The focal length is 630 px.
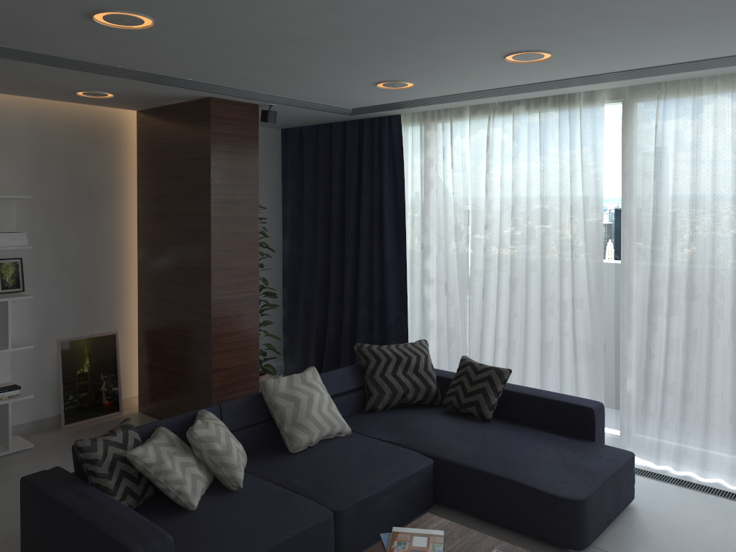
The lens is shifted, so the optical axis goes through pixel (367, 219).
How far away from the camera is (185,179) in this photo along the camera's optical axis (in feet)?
16.1

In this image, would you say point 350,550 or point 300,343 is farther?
point 300,343

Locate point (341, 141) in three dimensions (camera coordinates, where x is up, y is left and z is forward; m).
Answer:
(0.74, 0.26, 6.04)

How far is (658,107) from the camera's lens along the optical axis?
164 inches

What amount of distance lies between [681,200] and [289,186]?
3.69 meters

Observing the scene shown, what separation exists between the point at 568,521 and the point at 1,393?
3.81 m

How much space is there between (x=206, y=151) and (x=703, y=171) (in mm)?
3404

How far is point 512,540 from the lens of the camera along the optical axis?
330cm

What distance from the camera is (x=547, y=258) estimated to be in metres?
4.76

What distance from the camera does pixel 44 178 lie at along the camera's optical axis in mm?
4912

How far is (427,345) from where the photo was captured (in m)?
4.76

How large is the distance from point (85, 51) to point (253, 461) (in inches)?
94.8

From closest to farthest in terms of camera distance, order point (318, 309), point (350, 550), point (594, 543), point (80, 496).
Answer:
1. point (80, 496)
2. point (350, 550)
3. point (594, 543)
4. point (318, 309)

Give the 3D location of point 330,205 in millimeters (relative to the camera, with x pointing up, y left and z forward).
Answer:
(138, 368, 6195)

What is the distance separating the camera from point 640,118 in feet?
14.0

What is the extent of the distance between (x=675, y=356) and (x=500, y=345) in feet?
4.31

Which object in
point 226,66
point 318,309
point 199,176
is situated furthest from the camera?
point 318,309

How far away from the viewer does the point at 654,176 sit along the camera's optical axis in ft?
13.7

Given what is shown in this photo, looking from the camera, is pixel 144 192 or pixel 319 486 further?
pixel 144 192

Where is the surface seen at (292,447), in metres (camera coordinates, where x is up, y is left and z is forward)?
(-1.30, 0.43, 3.62)

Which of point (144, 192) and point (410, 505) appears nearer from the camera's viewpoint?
point (410, 505)

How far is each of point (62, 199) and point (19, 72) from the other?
1.42m

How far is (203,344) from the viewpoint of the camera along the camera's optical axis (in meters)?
4.77
